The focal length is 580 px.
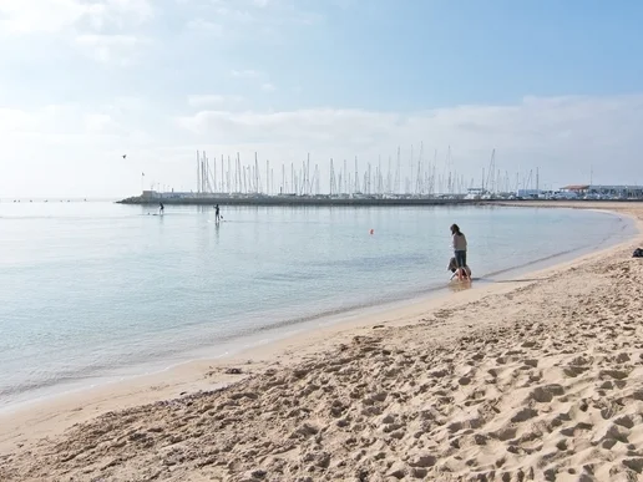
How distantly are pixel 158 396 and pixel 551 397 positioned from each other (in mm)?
5038

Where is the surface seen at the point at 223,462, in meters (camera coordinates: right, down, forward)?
(-0.86, 1.95, 5.07)

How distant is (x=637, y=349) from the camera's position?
7.20 meters

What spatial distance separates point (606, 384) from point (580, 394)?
41cm

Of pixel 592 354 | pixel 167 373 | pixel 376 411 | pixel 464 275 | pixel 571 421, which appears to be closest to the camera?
pixel 571 421

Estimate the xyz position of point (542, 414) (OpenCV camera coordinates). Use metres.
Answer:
(2.03, 1.59, 5.31)

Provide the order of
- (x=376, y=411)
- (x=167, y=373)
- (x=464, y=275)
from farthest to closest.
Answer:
(x=464, y=275), (x=167, y=373), (x=376, y=411)

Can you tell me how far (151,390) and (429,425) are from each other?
4.54 m

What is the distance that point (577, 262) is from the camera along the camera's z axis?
2419cm

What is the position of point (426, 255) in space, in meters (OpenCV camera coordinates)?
(5.42, 0.78, 29.77)

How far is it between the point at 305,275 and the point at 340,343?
12.0 metres

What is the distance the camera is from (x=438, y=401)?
6001mm

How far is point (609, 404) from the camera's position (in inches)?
210

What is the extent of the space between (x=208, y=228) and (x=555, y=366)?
55479mm

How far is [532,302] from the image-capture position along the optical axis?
13.3 m

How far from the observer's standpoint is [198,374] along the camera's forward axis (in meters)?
9.06

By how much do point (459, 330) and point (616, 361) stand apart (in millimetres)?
3771

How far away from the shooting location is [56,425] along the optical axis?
276 inches

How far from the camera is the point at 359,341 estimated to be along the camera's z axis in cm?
1003

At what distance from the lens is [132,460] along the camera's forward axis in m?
5.30

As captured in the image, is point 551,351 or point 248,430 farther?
point 551,351

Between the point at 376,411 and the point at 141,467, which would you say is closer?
the point at 141,467

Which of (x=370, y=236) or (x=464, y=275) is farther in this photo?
(x=370, y=236)
